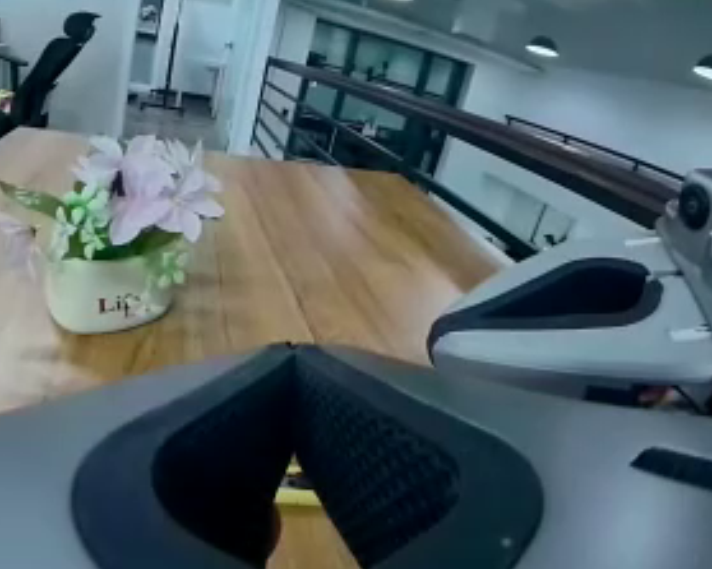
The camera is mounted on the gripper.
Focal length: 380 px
viewer distance to the spot at (x=8, y=82) = 1.842 m
the spot at (x=100, y=177) distance from viewpoint = 0.240 m
distance camera to the spot at (x=287, y=116) = 2.943 m
depth excess of the spot at (x=233, y=266) over the spot at (x=440, y=327) = 0.327 m
the spot at (x=233, y=266) ↔ the spot at (x=440, y=327) distance = 0.382 m
farther from camera (the spot at (x=595, y=88) vs the spot at (x=251, y=248)) = the spot at (x=595, y=88)
